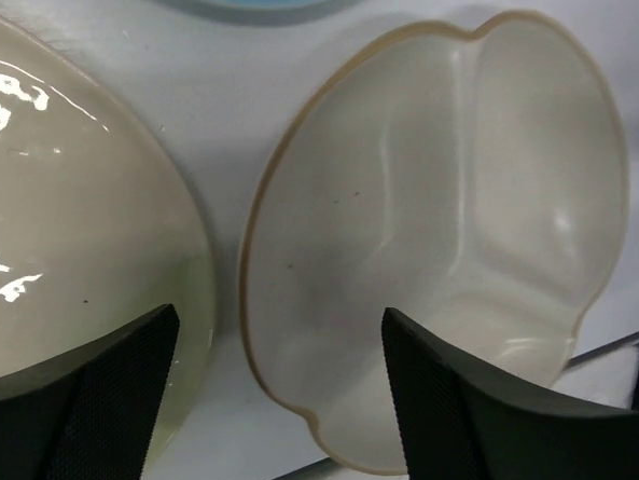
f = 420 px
The horizontal offset in the image from the tool tip to the cream plate at (447, 186) is 8 cm to the right.
The depth of the cream plate at (447, 186) is 21 cm.
